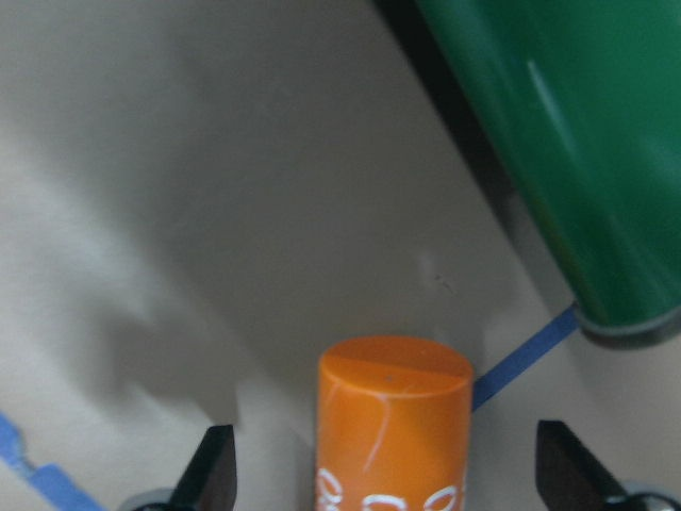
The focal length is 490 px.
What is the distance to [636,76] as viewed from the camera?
0.09 metres

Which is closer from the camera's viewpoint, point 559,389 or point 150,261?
point 150,261

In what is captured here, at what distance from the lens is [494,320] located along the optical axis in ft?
0.60

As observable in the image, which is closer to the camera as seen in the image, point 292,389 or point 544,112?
point 544,112

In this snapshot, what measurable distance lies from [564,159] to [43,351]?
15.1 centimetres

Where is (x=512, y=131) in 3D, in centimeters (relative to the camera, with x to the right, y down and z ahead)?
(3.4, -2.5, 10.0)

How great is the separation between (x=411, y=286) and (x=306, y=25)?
9.1cm

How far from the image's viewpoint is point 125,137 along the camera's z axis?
14.3cm

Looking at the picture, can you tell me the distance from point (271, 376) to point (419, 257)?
0.214ft

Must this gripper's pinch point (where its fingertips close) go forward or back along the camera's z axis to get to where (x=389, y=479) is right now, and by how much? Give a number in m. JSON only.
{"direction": "back", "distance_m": 0.028}

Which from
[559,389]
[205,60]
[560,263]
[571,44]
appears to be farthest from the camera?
[559,389]

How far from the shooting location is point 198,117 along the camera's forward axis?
14.7 centimetres

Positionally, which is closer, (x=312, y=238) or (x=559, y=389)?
(x=312, y=238)

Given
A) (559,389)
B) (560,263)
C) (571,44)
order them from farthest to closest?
(559,389) > (560,263) > (571,44)

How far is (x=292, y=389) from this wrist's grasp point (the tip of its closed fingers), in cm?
3.4

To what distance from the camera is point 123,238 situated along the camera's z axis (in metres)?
0.15

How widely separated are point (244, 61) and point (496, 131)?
3.23 inches

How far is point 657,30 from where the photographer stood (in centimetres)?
9.2

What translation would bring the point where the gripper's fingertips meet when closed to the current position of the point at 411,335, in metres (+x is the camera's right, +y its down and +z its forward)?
(0.012, -0.029, 0.017)

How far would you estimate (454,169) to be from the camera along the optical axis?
0.17 metres

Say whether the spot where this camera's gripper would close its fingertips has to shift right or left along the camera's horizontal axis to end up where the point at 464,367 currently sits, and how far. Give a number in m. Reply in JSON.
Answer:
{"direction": "right", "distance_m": 0.023}

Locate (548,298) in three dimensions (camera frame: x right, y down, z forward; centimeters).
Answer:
(7.8, 1.6, 18.7)

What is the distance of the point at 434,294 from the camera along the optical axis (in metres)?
0.18

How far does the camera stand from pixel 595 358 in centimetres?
19.9

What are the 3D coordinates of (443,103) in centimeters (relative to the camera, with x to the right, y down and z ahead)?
(3.3, -5.1, 16.3)

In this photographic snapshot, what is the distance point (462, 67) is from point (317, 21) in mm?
68

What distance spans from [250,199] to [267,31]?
50 mm
